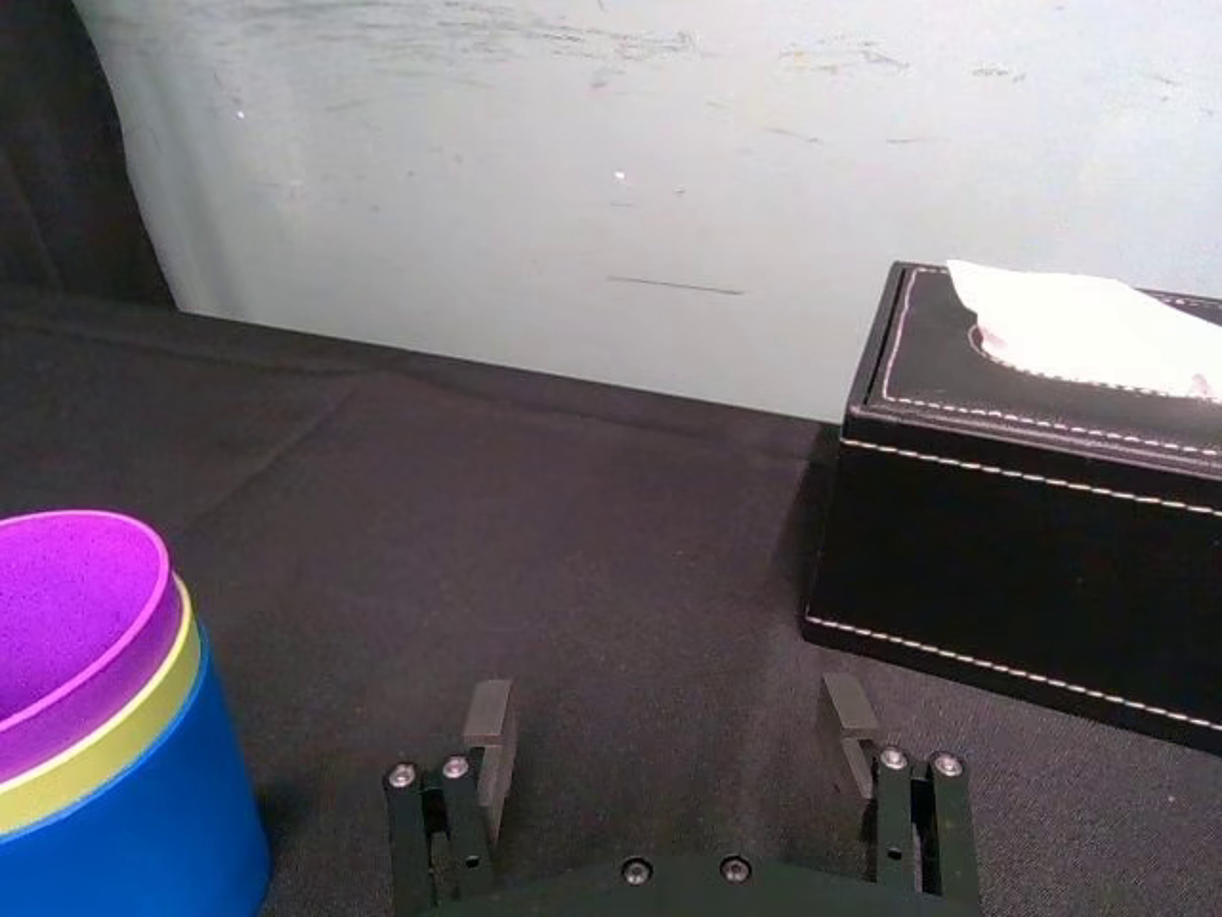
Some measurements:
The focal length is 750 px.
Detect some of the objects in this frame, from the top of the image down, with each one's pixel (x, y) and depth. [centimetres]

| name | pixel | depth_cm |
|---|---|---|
| white tissue | [1072, 327] | 22.6 |
| black leather tissue box | [990, 524] | 21.2 |
| purple cup | [90, 612] | 17.3 |
| yellow cup | [83, 768] | 12.9 |
| blue cup | [178, 831] | 15.4 |

